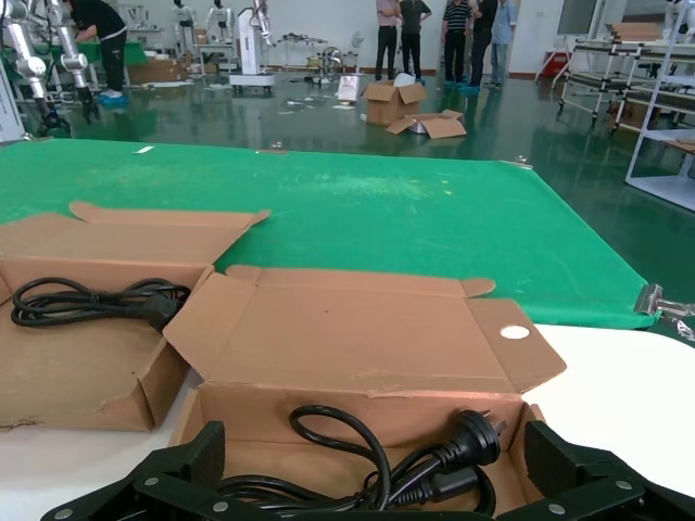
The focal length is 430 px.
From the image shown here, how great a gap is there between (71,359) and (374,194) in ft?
1.65

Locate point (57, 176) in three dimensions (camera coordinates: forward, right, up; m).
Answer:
(0.787, -0.547, 0.161)

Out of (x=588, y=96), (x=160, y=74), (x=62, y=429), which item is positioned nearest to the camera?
(x=62, y=429)

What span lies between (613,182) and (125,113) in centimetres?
416.0

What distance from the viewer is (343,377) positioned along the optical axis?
0.33 meters

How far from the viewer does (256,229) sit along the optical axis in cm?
61.3

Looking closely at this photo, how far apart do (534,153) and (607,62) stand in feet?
5.55

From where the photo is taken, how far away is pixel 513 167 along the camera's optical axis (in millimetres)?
872

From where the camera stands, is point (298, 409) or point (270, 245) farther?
point (270, 245)

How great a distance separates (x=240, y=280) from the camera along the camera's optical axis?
0.45 m

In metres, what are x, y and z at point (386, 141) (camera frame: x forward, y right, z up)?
(3.302, 0.283, 0.938)

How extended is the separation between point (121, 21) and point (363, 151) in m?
3.57

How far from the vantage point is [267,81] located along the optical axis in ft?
17.17

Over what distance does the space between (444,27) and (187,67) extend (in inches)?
134.16

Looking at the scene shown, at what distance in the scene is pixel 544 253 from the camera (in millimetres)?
573

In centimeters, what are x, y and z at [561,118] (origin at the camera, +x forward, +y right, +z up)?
(413.5, 208.1, 140.9)

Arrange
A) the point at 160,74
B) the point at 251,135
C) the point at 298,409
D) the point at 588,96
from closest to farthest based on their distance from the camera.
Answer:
1. the point at 298,409
2. the point at 251,135
3. the point at 588,96
4. the point at 160,74

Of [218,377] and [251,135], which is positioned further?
[251,135]

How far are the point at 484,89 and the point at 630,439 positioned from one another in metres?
5.64

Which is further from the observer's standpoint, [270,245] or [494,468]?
[270,245]

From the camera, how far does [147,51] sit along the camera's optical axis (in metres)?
5.74

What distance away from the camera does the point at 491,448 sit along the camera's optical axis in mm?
284

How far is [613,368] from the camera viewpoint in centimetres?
40.9
